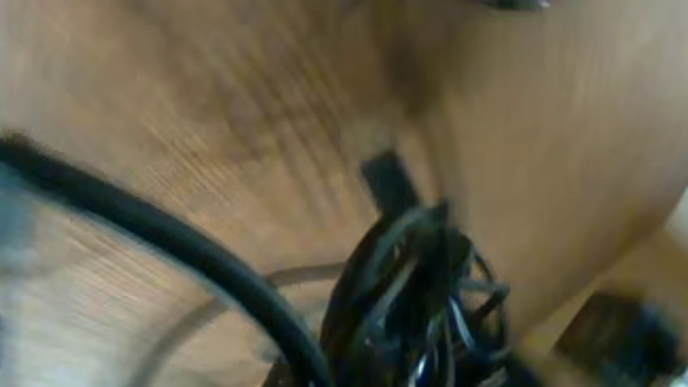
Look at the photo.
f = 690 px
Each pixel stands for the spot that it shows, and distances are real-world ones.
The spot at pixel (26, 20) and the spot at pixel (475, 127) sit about 23.9 cm from each other.
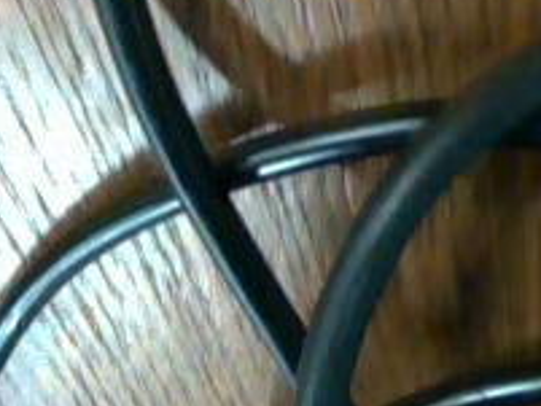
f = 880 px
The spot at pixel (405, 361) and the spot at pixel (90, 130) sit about 3.8 cm from each other.
